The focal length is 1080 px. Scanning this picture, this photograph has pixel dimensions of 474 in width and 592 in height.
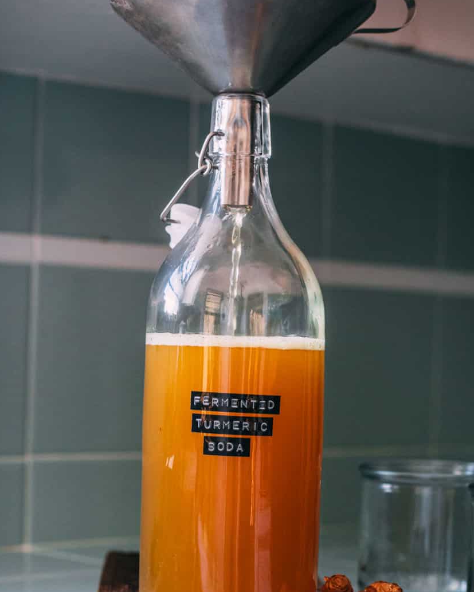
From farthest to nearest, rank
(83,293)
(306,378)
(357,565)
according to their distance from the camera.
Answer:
(83,293)
(357,565)
(306,378)

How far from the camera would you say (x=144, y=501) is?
774 mm

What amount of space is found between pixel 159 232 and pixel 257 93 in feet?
1.62

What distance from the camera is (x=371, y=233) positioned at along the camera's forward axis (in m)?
1.43

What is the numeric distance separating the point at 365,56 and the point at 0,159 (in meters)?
0.40

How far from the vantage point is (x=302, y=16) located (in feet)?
2.41

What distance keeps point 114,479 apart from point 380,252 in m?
0.48

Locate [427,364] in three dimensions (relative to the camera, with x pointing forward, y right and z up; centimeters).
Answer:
(148, 26, -9)

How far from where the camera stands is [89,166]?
120cm

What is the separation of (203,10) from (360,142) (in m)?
0.72

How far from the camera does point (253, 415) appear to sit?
726 mm

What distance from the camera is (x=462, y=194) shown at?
1.52 metres

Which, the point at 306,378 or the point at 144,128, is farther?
the point at 144,128

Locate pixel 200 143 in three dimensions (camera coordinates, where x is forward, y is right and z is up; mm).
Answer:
(1266, -42, 179)

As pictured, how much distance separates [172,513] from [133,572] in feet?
0.66

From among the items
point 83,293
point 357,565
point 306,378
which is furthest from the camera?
point 83,293

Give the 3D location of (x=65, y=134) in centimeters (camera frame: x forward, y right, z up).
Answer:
(119, -19, 18)

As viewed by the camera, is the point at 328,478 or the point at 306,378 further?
the point at 328,478

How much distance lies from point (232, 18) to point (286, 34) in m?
0.04

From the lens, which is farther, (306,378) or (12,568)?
(12,568)

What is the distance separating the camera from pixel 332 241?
4.56ft

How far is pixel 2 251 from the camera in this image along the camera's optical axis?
115cm

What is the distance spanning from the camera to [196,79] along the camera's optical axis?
79cm
